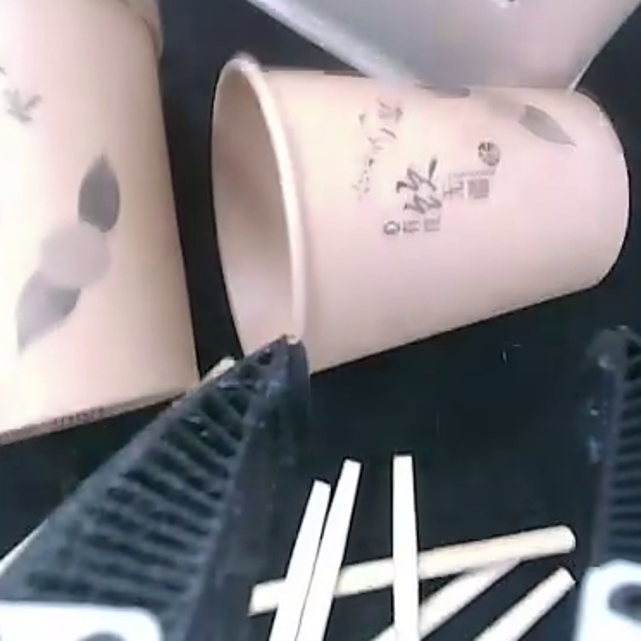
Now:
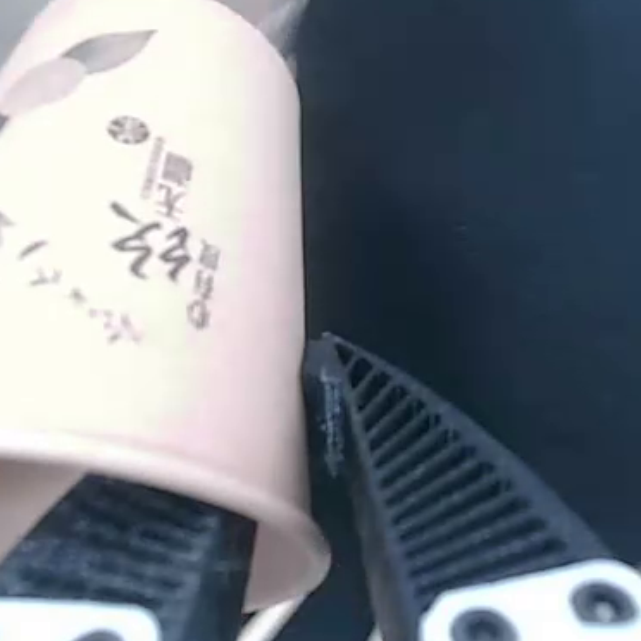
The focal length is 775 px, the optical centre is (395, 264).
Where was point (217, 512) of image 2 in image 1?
on the gripper
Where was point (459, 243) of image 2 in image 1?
out of view
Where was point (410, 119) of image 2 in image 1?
out of view
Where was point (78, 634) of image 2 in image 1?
on the gripper
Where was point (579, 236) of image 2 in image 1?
out of view
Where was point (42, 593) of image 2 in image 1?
on the gripper
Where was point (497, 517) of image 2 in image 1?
on the gripper
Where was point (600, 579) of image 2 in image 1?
on the gripper
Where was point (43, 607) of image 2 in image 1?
on the gripper
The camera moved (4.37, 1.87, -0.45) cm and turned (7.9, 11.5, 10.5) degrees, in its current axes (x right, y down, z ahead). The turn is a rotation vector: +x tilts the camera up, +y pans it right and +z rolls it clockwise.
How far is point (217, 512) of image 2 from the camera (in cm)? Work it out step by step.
Match in image 1: it moves with the camera, so can't triangulate
Depth ≈ 9.3 cm
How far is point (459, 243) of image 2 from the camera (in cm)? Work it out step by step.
Match in image 1: out of view, so can't triangulate
Depth ≈ 26.8 cm
